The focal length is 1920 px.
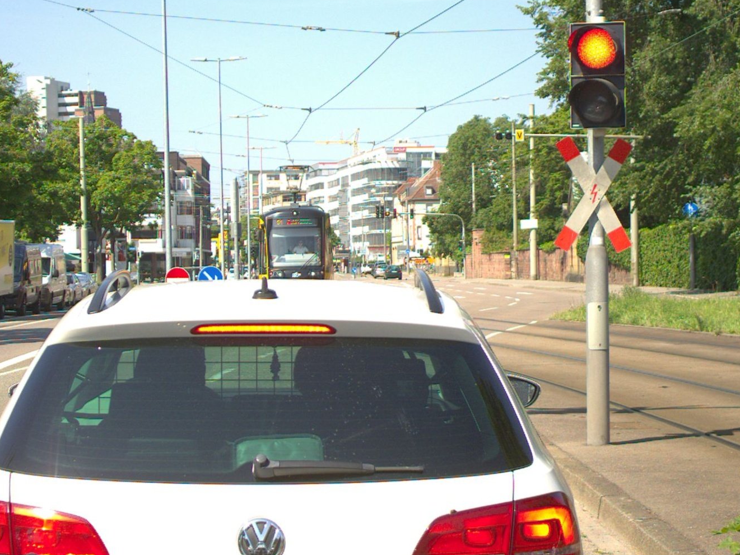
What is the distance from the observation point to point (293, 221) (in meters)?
67.5

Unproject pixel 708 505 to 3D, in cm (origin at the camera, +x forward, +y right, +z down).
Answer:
(1049, 184, 123)

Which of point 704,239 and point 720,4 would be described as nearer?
point 720,4

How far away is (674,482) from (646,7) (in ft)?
161

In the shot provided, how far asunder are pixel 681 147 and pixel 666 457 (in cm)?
5000

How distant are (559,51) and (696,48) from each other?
6060 mm

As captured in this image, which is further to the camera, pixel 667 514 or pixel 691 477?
pixel 691 477

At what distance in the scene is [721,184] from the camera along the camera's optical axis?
65.1 meters

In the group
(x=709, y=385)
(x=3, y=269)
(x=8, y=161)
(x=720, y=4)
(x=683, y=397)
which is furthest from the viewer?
(x=8, y=161)

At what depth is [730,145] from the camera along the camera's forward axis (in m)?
53.2

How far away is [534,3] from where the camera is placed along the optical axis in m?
63.3

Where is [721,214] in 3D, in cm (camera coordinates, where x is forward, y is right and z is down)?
(6075, 1106, -197)

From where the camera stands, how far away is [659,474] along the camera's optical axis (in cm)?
1206

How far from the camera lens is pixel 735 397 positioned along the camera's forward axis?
18.4 meters

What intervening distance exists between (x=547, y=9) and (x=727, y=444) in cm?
5023

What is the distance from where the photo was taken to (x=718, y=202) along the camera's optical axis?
6835 cm

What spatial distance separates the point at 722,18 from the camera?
5786cm

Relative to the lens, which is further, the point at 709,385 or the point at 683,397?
the point at 709,385

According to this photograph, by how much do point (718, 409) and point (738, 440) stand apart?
2.96 metres

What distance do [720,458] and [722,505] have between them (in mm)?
2572

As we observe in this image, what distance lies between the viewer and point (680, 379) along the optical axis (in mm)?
21642

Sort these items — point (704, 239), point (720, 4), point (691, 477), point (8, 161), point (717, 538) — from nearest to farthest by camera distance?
point (717, 538)
point (691, 477)
point (720, 4)
point (8, 161)
point (704, 239)

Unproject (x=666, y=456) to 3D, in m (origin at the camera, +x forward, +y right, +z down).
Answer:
(13.23, 2.03, 1.22)
